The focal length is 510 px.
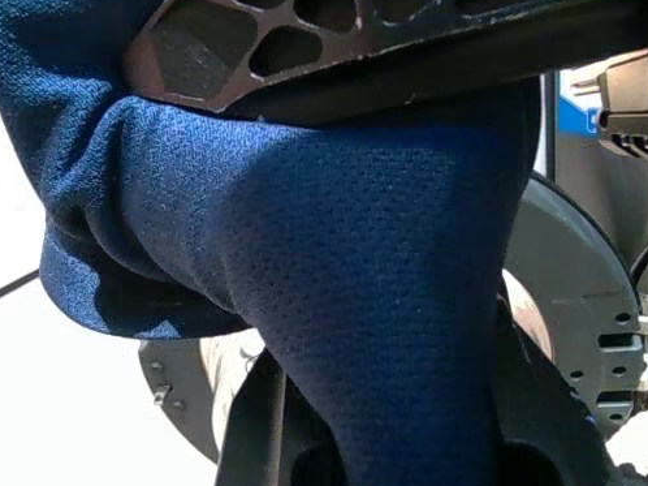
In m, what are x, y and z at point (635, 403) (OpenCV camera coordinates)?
(0.262, 0.134, 0.424)

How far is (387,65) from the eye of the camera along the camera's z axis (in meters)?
0.065

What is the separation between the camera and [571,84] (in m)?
0.355

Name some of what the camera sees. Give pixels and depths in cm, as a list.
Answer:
- blue fabric (383, 312): 6.7 cm

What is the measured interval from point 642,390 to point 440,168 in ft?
1.482

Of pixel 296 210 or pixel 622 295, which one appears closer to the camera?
pixel 296 210

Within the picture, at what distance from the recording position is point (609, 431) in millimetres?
423

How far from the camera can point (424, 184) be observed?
0.067 metres

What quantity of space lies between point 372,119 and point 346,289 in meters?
0.023

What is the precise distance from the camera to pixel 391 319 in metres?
0.067

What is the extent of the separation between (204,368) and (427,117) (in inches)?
16.24

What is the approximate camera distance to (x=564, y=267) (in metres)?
0.352

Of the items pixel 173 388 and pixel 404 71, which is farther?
pixel 173 388

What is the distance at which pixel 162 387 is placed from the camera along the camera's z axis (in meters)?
0.472

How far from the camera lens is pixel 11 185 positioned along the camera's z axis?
4.488ft

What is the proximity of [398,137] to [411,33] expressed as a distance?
0.013m

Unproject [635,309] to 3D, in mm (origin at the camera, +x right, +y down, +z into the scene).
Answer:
(226, 48, 366)

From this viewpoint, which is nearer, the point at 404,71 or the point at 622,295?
the point at 404,71
